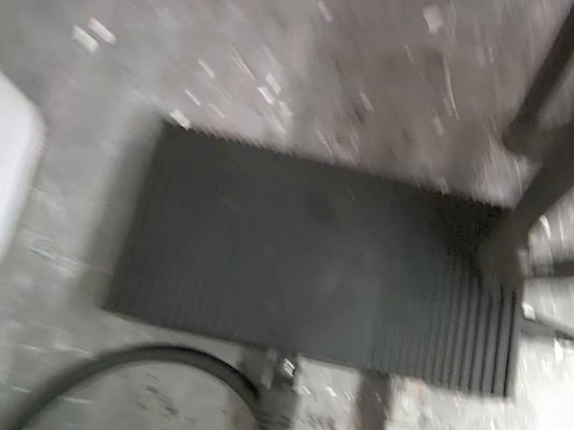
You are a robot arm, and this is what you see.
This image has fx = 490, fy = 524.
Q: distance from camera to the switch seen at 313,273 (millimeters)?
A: I'd say 173 mm.
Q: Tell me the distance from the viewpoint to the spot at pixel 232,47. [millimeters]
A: Depth: 225 mm.
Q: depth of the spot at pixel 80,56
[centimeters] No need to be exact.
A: Roughly 22 cm.
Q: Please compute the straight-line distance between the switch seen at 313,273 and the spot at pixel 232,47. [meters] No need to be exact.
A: It comes to 0.11 m.
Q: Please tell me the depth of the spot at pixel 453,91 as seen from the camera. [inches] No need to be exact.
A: 9 in.
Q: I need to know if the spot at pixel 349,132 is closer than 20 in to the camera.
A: yep
